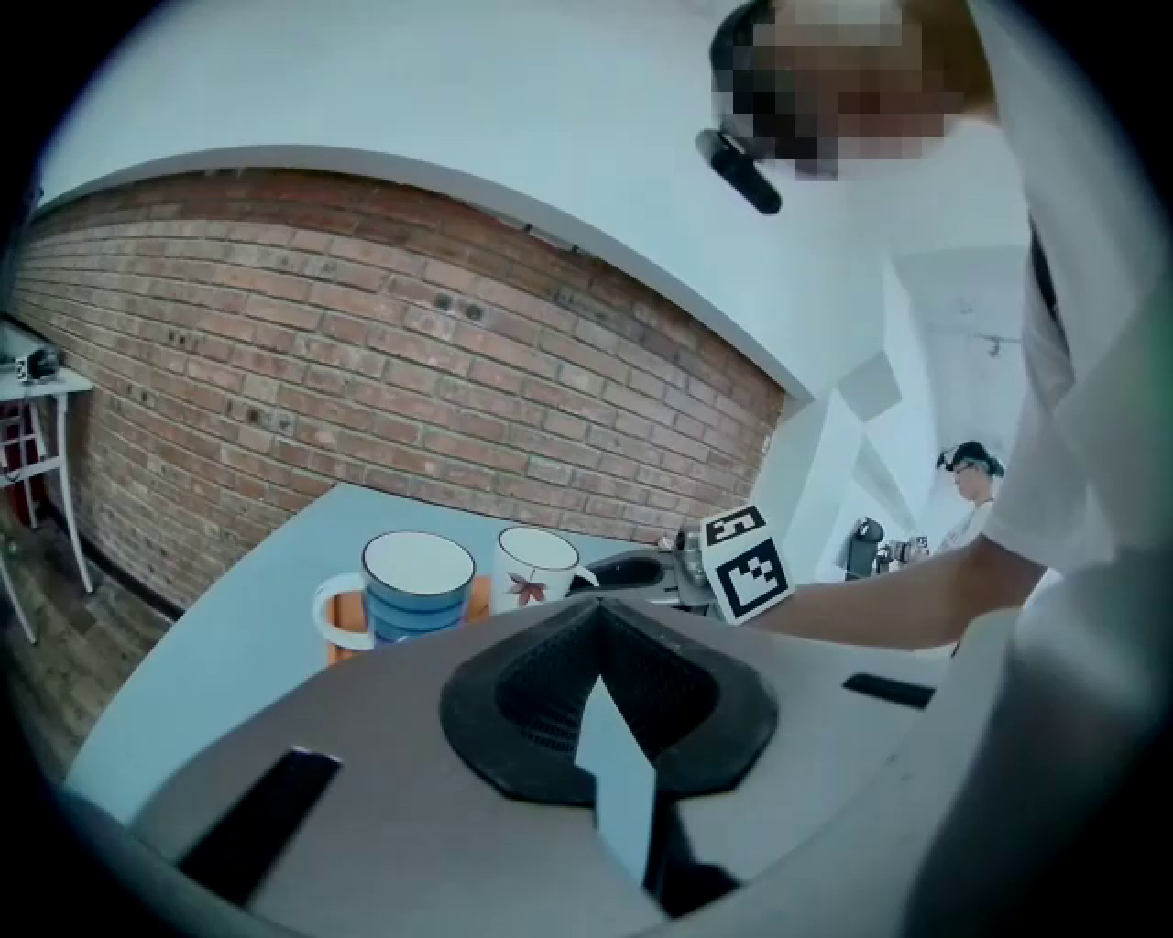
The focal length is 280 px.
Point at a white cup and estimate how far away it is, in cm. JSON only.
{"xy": [515, 585], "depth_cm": 21.1}
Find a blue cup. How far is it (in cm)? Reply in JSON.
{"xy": [413, 581], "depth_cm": 14.3}
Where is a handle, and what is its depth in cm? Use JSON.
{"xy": [363, 640], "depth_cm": 14.5}
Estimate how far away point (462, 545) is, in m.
0.483
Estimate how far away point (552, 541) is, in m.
0.270
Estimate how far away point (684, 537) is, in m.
0.251
